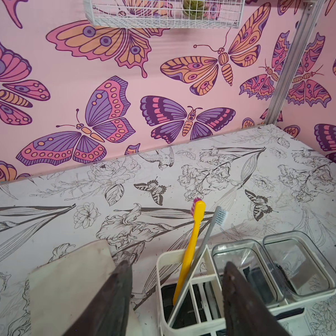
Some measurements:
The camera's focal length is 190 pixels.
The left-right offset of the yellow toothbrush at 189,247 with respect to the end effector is 0.015 m to the right.
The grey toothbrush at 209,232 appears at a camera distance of 0.246 m.
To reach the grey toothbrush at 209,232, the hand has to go right.
